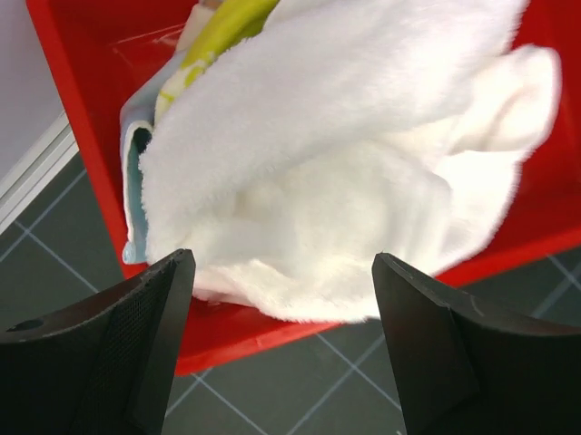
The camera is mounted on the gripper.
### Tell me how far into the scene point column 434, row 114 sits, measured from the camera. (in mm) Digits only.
195

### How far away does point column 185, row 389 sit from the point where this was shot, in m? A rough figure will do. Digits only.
0.34

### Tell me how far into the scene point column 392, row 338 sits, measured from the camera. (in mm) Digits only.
123

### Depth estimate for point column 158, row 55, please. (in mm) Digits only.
308

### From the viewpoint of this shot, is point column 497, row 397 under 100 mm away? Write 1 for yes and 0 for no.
1

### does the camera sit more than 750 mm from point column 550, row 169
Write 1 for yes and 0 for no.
0

